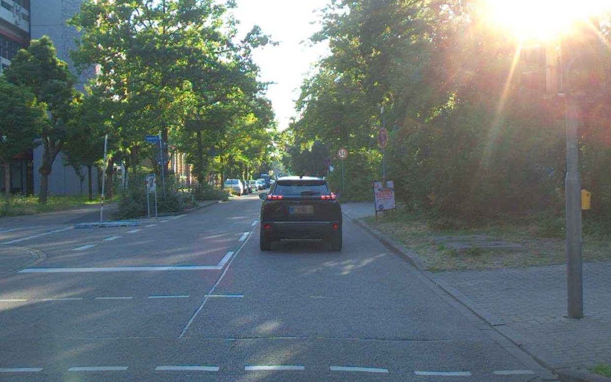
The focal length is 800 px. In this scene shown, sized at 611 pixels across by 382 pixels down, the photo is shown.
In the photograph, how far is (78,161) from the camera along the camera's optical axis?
2426 inches

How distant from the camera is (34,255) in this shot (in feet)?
56.6

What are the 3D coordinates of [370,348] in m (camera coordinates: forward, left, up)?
(7.38, -0.60, -1.38)

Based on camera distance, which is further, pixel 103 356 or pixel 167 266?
pixel 167 266

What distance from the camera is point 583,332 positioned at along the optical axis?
26.2ft

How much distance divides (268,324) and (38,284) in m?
5.24

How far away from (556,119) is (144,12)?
25.3m

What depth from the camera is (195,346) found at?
24.8 ft

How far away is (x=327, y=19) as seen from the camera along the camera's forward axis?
5261cm

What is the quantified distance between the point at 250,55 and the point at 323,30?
966cm

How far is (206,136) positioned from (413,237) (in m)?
44.4

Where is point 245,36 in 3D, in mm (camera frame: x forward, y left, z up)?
(39206, 2938, 7214)

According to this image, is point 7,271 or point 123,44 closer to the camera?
point 7,271

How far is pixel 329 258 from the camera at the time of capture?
15.5 meters

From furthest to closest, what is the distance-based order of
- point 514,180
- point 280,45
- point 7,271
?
point 280,45
point 514,180
point 7,271

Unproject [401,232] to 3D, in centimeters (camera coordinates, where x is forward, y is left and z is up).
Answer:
(2031, -244, -101)

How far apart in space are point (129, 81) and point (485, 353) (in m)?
33.4

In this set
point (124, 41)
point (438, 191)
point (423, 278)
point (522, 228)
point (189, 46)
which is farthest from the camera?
point (189, 46)

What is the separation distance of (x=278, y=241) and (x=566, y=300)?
8.02 m

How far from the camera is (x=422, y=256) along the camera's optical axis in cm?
1508

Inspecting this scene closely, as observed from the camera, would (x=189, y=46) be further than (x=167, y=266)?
Yes

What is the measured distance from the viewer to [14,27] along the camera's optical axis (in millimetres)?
58381

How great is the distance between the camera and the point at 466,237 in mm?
16783
